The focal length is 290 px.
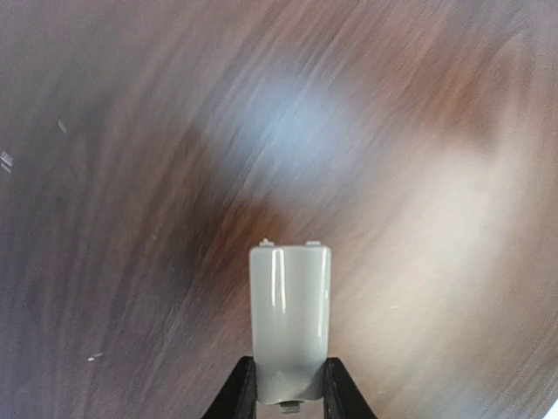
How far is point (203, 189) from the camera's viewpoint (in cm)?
13.9

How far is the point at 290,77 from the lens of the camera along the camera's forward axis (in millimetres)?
135

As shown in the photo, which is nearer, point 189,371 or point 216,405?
point 216,405

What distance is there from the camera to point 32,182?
0.437ft

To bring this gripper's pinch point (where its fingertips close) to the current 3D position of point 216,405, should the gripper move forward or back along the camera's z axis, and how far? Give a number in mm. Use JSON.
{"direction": "back", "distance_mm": 30}

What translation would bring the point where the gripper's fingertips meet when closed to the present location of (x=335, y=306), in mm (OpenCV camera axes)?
(25, -6, 56)

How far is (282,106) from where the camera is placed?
5.38 inches

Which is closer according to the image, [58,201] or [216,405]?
[216,405]

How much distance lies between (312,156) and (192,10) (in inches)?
4.18

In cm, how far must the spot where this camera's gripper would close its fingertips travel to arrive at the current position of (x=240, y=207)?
7.9

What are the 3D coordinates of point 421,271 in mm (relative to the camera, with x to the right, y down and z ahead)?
(75, 30, 150)

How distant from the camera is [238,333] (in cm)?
14.9

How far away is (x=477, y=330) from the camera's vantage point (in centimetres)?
15.7

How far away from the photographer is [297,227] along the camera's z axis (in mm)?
144

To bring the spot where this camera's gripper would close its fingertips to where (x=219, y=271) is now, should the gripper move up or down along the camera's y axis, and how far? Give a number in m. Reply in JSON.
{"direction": "up", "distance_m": 0.026}

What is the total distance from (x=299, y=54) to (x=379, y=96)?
0.047 m

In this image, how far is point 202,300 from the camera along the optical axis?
0.146m

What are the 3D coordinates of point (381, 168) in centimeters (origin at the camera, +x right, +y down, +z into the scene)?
(4.8, -2.5, 14.3)

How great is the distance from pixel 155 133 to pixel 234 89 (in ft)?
0.150

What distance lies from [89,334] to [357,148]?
19.1 cm

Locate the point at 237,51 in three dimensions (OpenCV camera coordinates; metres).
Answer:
(-0.025, -0.085, 0.132)

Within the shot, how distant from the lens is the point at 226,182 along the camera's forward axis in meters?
0.140

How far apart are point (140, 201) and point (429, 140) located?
156 millimetres

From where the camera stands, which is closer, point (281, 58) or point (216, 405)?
point (216, 405)

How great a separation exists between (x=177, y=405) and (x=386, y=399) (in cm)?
13.5
